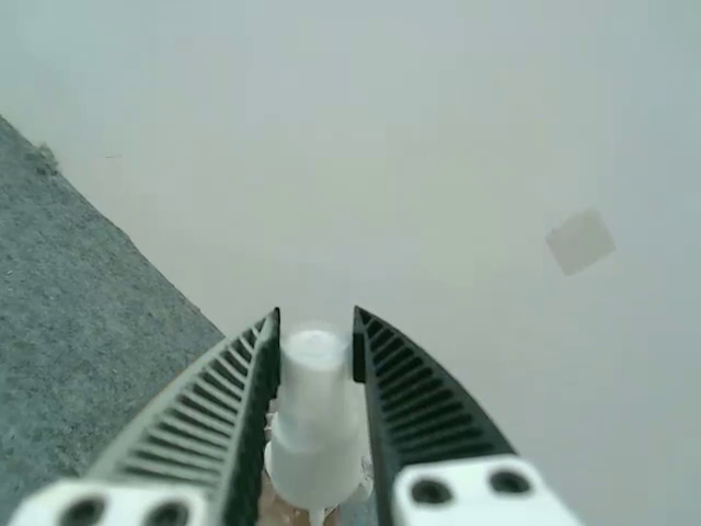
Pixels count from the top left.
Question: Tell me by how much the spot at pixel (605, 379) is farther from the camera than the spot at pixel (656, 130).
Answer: approx. 7.2 cm

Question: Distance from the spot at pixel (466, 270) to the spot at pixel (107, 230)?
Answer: approx. 35.7 cm

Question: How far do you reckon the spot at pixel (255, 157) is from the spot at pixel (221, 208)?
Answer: approx. 6.6 cm

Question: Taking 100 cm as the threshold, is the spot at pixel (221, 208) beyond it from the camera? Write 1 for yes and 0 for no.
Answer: 0

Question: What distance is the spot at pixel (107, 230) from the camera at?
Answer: approx. 46.7 cm

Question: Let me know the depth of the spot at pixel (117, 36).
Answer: approx. 46.6 cm

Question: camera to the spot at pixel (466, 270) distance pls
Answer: approx. 51.9 cm

